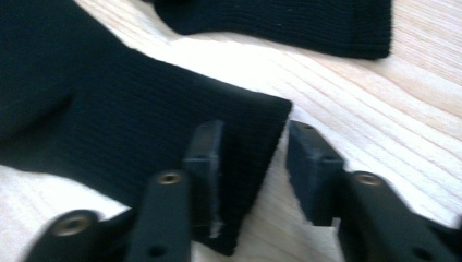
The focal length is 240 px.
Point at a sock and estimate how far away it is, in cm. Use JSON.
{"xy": [339, 27], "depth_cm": 13.7}
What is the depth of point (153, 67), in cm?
12.9
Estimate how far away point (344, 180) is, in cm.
6.8
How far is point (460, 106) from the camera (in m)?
0.12
